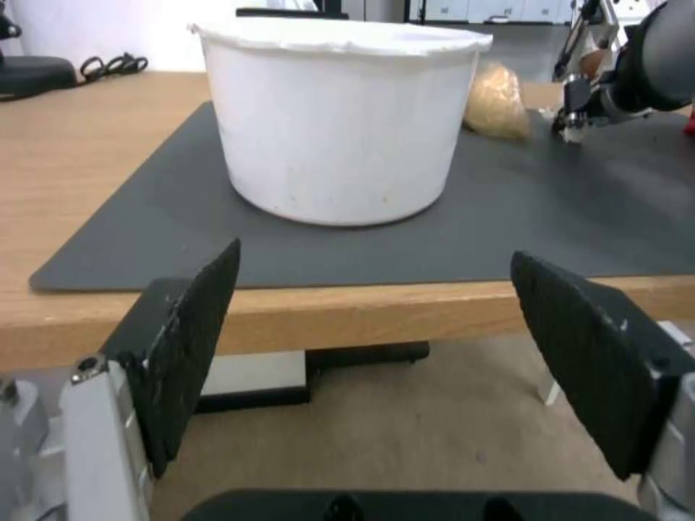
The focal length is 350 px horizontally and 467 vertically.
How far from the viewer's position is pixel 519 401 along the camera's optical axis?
1223 millimetres

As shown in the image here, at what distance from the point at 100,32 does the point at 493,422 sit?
4.267 feet

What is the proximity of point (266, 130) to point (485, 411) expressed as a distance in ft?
3.900

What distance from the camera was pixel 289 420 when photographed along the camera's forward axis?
1128 millimetres

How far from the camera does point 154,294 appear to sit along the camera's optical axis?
0.305 feet

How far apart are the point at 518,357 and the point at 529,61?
244.9 centimetres

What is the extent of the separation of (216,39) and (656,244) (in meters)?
0.316

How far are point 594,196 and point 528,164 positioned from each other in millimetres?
68

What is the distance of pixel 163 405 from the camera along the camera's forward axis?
0.081 m

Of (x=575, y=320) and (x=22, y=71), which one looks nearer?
(x=575, y=320)

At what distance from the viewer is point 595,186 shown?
331 millimetres

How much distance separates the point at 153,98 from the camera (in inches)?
20.53

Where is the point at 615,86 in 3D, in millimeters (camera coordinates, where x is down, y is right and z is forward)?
(-129, 266, 345)

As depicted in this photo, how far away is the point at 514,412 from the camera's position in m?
1.187

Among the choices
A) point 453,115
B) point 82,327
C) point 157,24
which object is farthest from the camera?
point 157,24

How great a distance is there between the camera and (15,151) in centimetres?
33.7

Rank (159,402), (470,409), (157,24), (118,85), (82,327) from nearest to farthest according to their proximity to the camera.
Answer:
(159,402) < (82,327) < (118,85) < (157,24) < (470,409)

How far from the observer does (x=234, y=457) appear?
103.4 centimetres

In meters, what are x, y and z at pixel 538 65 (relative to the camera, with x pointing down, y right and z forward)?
(-1.273, 1.674, 3.044)

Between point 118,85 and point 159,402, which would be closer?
point 159,402

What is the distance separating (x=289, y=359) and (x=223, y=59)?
100.4 cm

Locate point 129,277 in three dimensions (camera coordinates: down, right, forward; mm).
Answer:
(7, -121, 196)
